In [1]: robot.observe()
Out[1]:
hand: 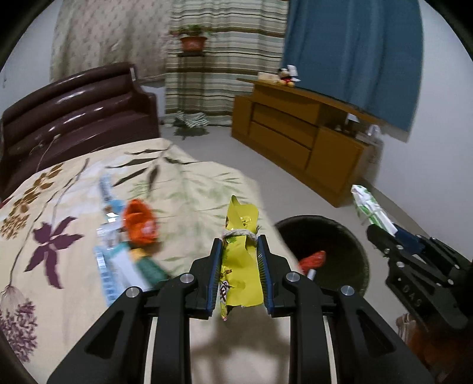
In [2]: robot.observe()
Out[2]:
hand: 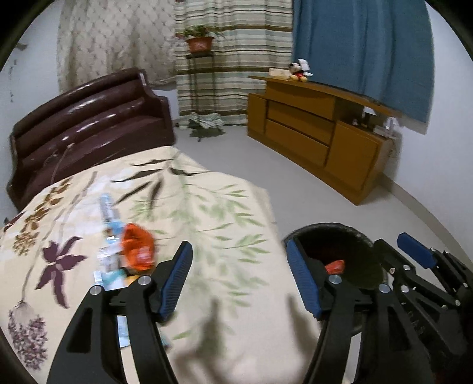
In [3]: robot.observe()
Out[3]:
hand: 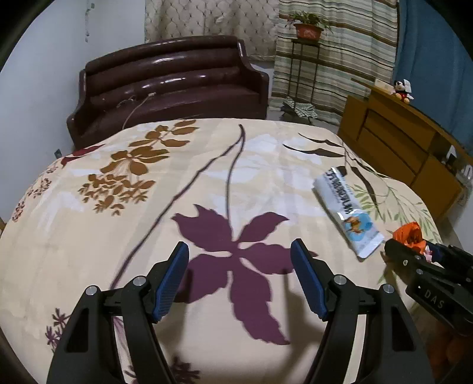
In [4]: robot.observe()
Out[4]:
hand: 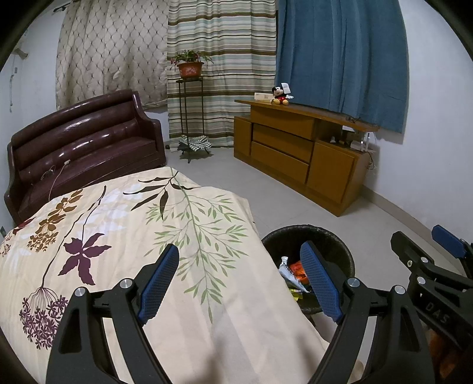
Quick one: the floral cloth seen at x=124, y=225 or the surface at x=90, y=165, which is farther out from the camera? Comparing the surface at x=90, y=165 with the floral cloth seen at x=124, y=225, the object at greater depth is the surface at x=90, y=165.
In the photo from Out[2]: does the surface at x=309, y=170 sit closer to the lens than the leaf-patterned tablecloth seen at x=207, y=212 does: Nope.
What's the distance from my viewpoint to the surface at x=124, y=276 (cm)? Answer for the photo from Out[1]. The estimated depth of the surface at x=124, y=276 from the camera is 13.6 centimetres.
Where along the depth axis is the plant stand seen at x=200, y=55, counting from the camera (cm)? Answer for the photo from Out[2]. The plant stand seen at x=200, y=55 has a depth from the camera of 138.2 centimetres.
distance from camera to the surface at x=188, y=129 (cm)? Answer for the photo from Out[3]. The camera sees the surface at x=188, y=129 at a depth of 34.6 centimetres.
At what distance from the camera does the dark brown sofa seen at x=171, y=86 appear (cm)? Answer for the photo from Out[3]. From where the picture was taken, the dark brown sofa seen at x=171, y=86 is about 147.8 centimetres away.
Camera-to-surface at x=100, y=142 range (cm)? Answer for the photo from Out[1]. The surface at x=100, y=142 is at a depth of 118.7 centimetres.
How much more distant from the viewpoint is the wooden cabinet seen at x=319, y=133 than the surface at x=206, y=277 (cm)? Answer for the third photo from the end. From the viewpoint, the wooden cabinet seen at x=319, y=133 is farther than the surface at x=206, y=277 by approximately 96.8 centimetres.
